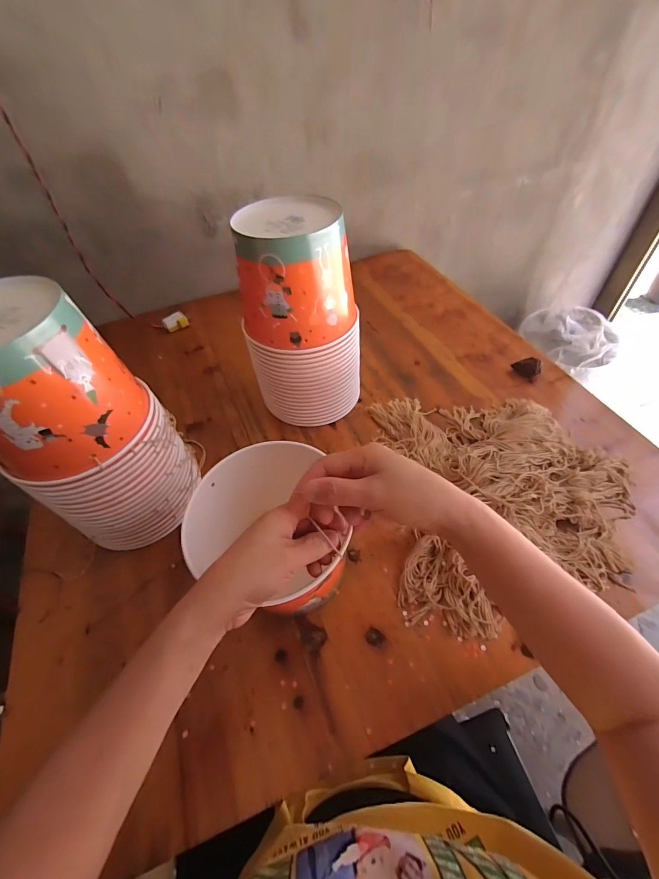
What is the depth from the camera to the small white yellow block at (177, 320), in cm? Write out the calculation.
Edge pixels: (164, 328), (186, 316)
Real size across the view ≈ 5.2 cm
Size in the image = √((186 - 164)² + (328 - 316)²) = 25 px
Focal length ≈ 370 px
Depth = focal length · real size / size in the image = 370 · 5.2 / 25 = 77.0 cm
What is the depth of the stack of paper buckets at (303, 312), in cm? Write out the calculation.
Edge pixels: (284, 197), (313, 427)
Real size across the view ≈ 32.3 cm
Size in the image = √((313 - 284)² + (427 - 197)²) = 232 px
Depth = focal length · real size / size in the image = 370 · 32.3 / 232 = 51.5 cm
